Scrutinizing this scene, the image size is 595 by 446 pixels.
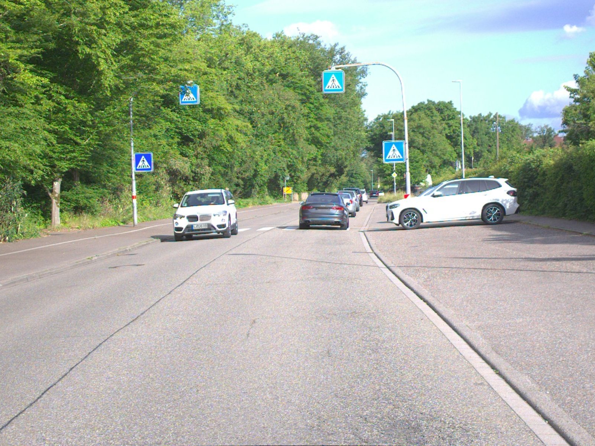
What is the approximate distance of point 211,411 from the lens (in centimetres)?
843

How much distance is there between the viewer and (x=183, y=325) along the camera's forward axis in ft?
45.3

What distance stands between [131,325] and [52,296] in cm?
486

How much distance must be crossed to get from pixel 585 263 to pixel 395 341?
9.86 meters

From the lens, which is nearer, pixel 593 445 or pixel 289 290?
pixel 593 445

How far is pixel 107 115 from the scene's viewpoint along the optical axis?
50.7 metres

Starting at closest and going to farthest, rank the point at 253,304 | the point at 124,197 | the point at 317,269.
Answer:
1. the point at 253,304
2. the point at 317,269
3. the point at 124,197

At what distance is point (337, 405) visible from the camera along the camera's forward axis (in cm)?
858

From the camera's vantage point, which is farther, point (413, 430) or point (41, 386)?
point (41, 386)

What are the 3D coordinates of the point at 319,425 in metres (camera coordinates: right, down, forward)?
(0.13, 1.24, 7.86)

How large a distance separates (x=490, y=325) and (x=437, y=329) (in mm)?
555

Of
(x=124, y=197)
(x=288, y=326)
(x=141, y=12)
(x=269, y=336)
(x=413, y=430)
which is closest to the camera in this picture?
(x=413, y=430)

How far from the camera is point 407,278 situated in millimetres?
20498

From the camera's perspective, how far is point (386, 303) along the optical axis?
15.7 metres

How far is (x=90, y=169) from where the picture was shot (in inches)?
2191

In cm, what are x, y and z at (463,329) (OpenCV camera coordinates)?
(169, 107, 1294)

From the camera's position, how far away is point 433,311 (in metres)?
14.5

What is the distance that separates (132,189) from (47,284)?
42.9 m

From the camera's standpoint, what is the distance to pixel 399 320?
13784mm

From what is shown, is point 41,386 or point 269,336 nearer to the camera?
point 41,386

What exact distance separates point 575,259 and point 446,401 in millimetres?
14116

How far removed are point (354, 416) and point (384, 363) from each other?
7.65 feet

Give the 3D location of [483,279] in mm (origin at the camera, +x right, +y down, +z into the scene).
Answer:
(2754, 827, 18903)
